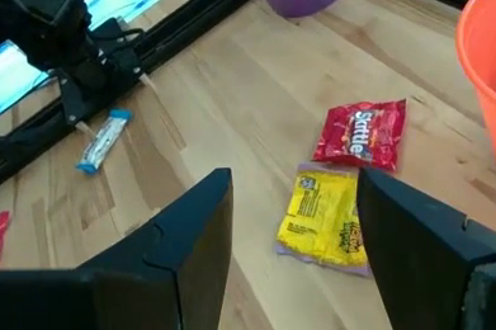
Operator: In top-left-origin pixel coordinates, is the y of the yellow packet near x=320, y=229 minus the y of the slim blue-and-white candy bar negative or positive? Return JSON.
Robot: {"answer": "positive"}
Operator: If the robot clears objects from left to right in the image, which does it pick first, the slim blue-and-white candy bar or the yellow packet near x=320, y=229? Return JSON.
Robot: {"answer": "the slim blue-and-white candy bar"}
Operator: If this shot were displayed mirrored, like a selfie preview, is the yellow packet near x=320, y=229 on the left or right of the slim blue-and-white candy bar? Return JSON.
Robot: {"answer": "left"}
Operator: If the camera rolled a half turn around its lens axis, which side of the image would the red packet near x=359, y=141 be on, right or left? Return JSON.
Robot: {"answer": "left"}
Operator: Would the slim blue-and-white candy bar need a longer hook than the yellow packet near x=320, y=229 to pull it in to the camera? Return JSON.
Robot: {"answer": "yes"}
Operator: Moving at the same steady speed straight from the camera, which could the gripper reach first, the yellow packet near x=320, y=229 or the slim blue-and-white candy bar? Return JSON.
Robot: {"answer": "the yellow packet"}
